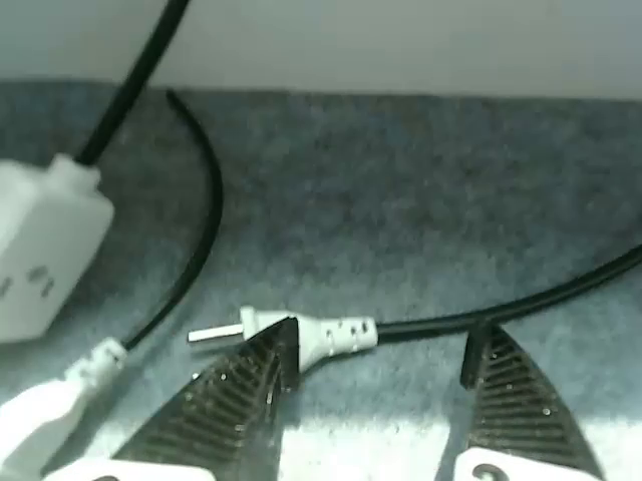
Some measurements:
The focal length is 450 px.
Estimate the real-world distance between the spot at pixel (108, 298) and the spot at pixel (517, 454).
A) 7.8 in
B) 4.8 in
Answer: B) 4.8 in
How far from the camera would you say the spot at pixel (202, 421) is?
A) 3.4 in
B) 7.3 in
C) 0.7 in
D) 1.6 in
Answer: A) 3.4 in
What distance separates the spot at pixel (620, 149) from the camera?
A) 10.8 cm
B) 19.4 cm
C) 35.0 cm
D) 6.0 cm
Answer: B) 19.4 cm
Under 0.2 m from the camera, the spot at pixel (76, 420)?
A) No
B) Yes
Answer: B) Yes
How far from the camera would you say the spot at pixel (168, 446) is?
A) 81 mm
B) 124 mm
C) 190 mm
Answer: A) 81 mm
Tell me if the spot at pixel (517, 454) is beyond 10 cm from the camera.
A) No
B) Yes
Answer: A) No
